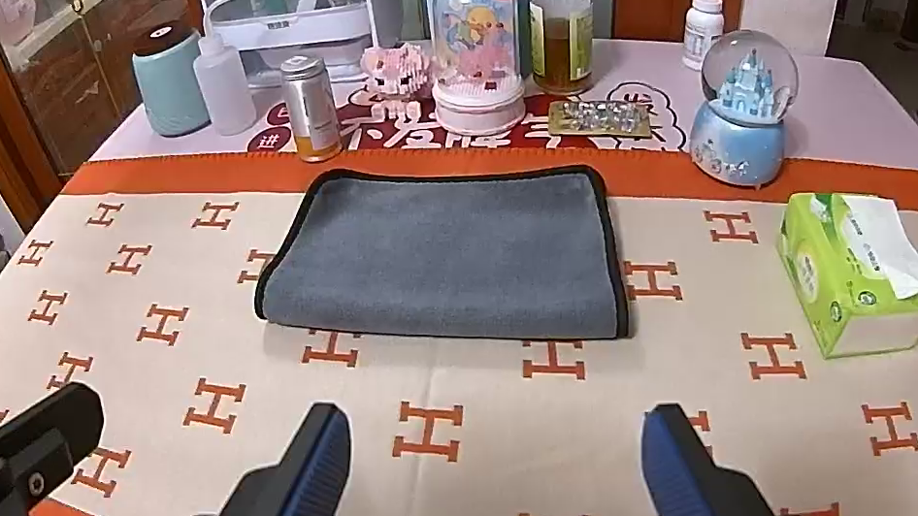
Q1. Need the farther of the can and the gray towel from the camera.
A1. can

Q2. I'm trying to tell which is farther from the camera, the green tissue box or the pink dome toy.
A2. pink dome toy

Q3. So how far away from us is the snow globe in this picture, in cm? Leave out the unit.
A3. 53.1

